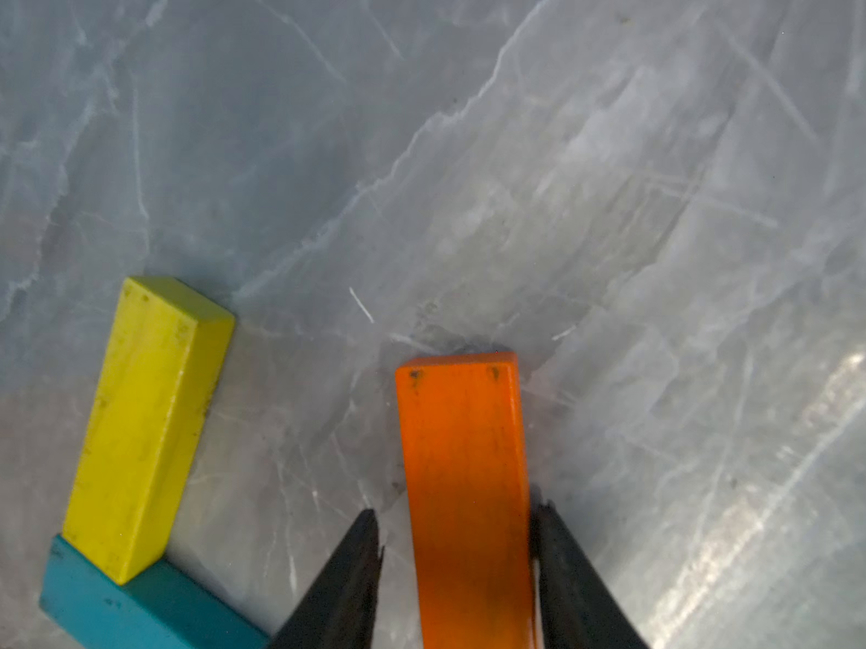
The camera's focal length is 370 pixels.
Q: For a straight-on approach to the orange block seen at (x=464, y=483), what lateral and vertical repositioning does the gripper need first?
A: 0 centimeters right, 2 centimeters up
